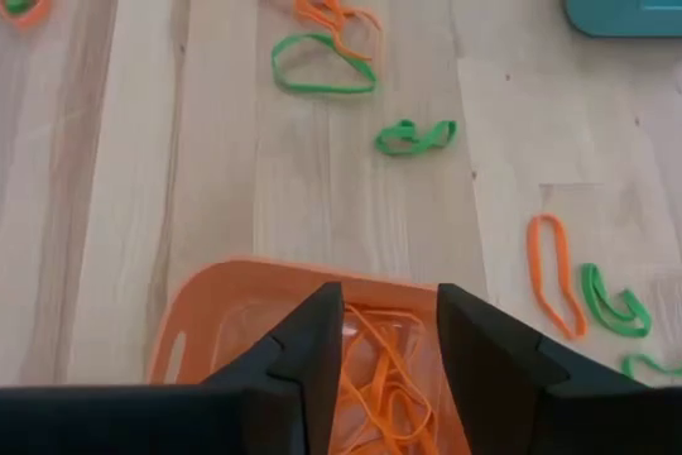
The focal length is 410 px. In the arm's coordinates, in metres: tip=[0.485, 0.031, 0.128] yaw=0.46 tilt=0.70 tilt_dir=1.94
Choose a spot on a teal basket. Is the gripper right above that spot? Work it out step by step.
Teal basket: at (642, 20)
Where the gripper would land: (354, 336)
Error right in the image ≈ 0.203 m
Error up in the image ≈ 0.219 m
Image right, in the arm's axes = (cos(yaw), sin(yaw)) = (cos(0.46), sin(0.46)) = (0.896, 0.444)
Image up, in the arm's axes = (-sin(yaw), cos(yaw)) = (-0.444, 0.896)
Move = error right × image right + error up × image up = 0.203 × (0.896, 0.444) + 0.219 × (-0.444, 0.896) = (0.085, 0.286) m
Target = tip + move = (0.485, 0.031) + (0.085, 0.286) = (0.570, 0.317) m
Distance to move = √(0.085² + 0.286²) = 0.298 m
Lined up (within 0.02 m)? 0.298 ≥ 0.02, so no
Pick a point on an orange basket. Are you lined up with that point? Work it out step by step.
Orange basket: at (240, 296)
Where the gripper would land: (354, 336)
Error right in the image ≈ -0.063 m
Error up in the image ≈ 0.019 m
Image right, in the arm's axes = (cos(yaw), sin(yaw)) = (cos(0.46), sin(0.46)) = (0.896, 0.444)
Image up, in the arm's axes = (-sin(yaw), cos(yaw)) = (-0.444, 0.896)
Move = error right × image right + error up × image up = -0.063 × (0.896, 0.444) + 0.019 × (-0.444, 0.896) = (-0.065, -0.011) m
Target = tip + move = (0.485, 0.031) + (-0.065, -0.011) = (0.420, 0.020) m
Distance to move = √((-0.065)² + (-0.011)²) = 0.066 m
Lined up (within 0.02 m)? 0.066 ≥ 0.02, so no
